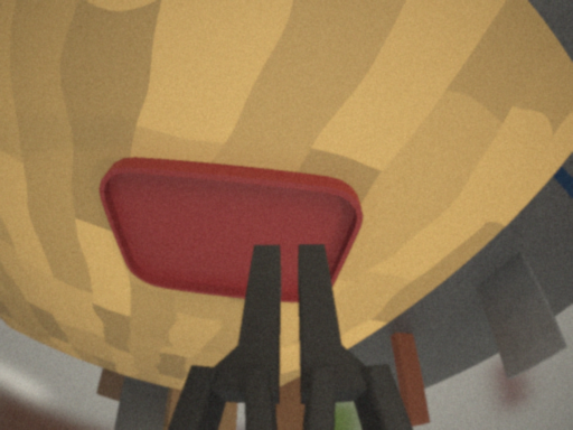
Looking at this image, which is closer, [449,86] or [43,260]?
[449,86]

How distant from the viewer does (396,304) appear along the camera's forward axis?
0.320 metres

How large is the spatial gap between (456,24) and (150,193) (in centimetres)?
23.2

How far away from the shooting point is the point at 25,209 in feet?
0.708

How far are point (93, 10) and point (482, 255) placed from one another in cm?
201.0

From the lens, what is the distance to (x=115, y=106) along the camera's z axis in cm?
15.6

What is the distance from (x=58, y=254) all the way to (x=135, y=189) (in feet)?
0.584

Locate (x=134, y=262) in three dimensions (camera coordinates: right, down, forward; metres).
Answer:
(-0.150, 0.047, 0.259)

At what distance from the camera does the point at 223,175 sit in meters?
0.180

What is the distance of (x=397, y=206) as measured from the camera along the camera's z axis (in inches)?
8.43

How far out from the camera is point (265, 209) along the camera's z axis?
0.213m

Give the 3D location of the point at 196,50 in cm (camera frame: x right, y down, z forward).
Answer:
(-4.9, -9.0, 13.6)

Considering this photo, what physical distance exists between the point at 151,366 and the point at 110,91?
23.52 inches

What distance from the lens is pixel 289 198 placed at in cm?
20.6

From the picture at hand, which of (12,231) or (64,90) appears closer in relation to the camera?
(64,90)

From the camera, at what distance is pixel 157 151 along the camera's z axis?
180 millimetres

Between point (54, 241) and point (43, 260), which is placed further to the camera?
point (43, 260)

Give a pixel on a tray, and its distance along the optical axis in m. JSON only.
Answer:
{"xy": [223, 222], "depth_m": 0.222}
